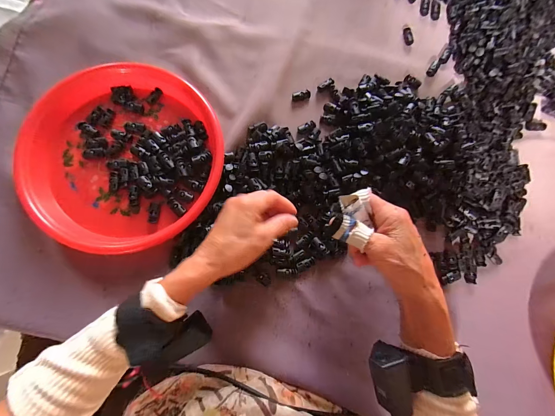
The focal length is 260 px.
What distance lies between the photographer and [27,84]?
0.369m

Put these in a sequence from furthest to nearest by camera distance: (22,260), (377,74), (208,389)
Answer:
(377,74) > (22,260) > (208,389)

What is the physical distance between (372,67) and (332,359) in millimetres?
437

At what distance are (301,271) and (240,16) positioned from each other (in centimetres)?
41.2

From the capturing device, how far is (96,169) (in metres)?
0.353

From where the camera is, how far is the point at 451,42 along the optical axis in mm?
427

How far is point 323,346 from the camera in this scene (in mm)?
338

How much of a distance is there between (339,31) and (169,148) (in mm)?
329

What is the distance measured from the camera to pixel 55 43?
378mm

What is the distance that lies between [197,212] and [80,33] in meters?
0.334

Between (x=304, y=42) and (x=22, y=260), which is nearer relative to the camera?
(x=22, y=260)

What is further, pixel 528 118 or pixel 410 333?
pixel 528 118

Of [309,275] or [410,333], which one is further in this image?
[309,275]

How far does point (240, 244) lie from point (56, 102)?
0.324 m

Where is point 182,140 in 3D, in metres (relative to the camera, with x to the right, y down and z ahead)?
(-0.134, -0.095, 0.358)

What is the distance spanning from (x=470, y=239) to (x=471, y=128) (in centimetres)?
15.9

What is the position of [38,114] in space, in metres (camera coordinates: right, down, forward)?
(-0.311, -0.122, 0.332)

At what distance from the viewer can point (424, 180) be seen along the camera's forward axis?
35.1 centimetres

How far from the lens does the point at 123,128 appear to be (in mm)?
357

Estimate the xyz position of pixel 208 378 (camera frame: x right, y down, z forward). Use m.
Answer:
(-0.081, 0.202, 0.303)

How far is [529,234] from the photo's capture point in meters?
0.382

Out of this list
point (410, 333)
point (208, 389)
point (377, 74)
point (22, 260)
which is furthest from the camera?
point (377, 74)

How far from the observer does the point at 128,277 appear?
336 millimetres
